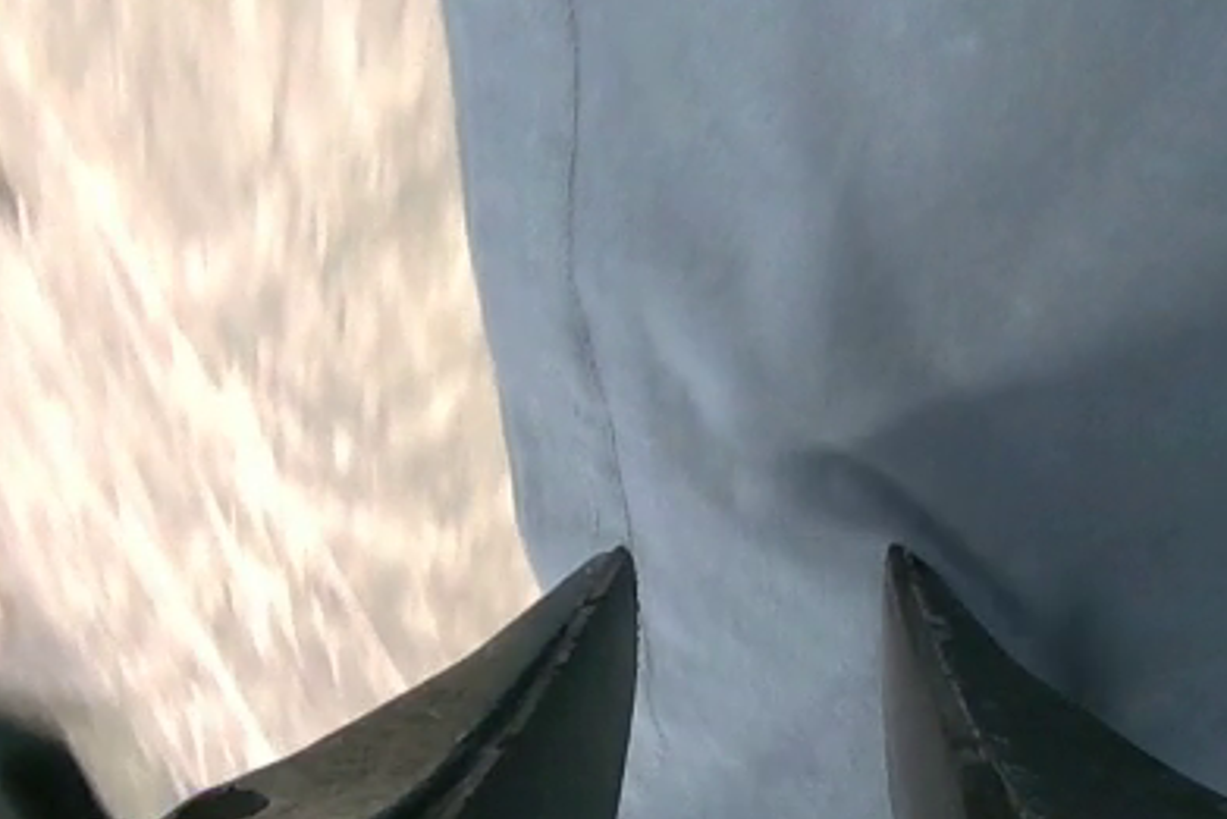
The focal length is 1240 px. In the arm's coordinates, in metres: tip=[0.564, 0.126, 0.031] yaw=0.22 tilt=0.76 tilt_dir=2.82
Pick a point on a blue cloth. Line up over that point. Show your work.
Blue cloth: pixel (1156, 152)
Going straight down, the gripper lands at: (822, 537)
Gap right in the picture: about 0.036 m
Gap up in the picture: about 0.057 m
Picture right, in the arm's axes = (cos(yaw), sin(yaw)) = (cos(0.22), sin(0.22)) = (0.976, 0.218)
Picture up, in the arm's axes = (-sin(yaw), cos(yaw)) = (-0.218, 0.976)
Move = gap right * picture right + gap up * picture up = 0.036 * (0.976, 0.218) + 0.057 * (-0.218, 0.976) = (0.023, 0.063) m
Goal = tip + move = (0.564, 0.126) + (0.023, 0.063) = (0.587, 0.189) m
Distance to move = sqrt(0.023^2 + 0.063^2) = 0.067 m
Lined up before moving (within 0.02 m)? 0.067 >= 0.02, so no
